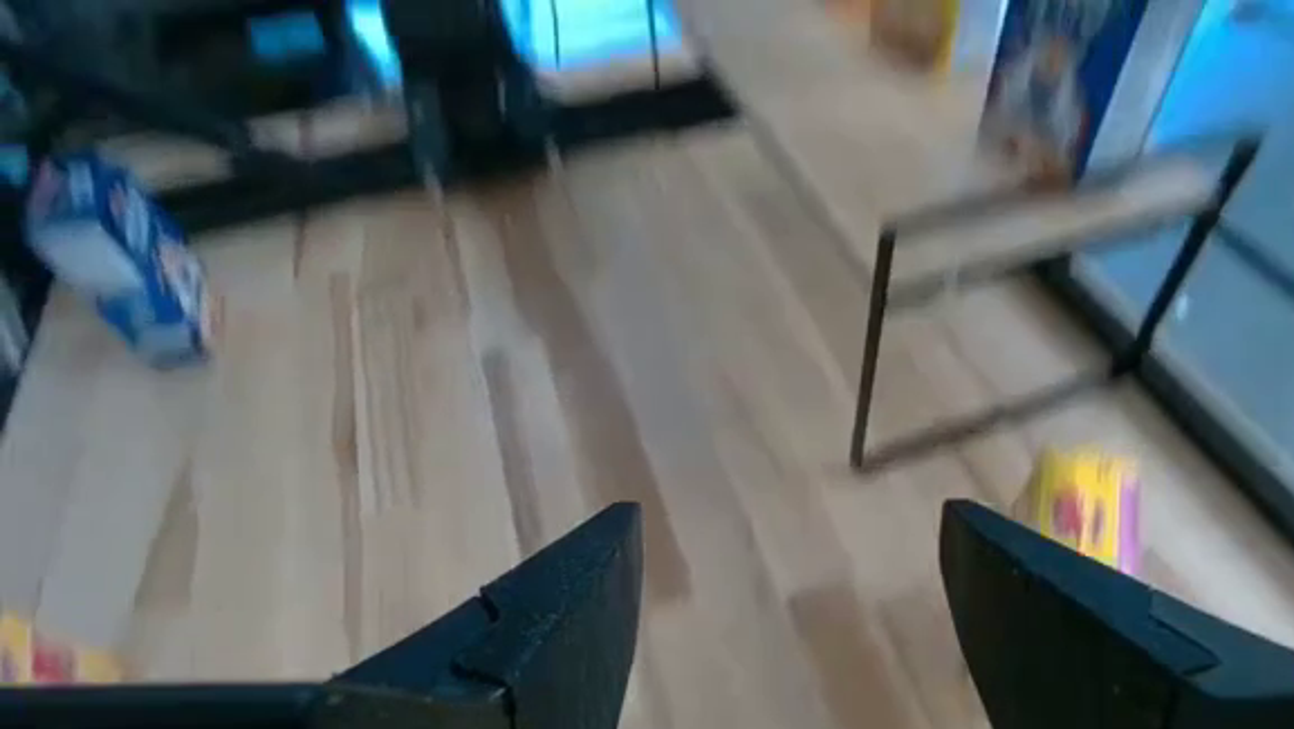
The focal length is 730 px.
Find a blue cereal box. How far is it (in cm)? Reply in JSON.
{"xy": [106, 238], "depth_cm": 44.7}
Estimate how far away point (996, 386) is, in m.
0.489
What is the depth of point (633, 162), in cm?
67.0
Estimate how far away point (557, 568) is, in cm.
8.2
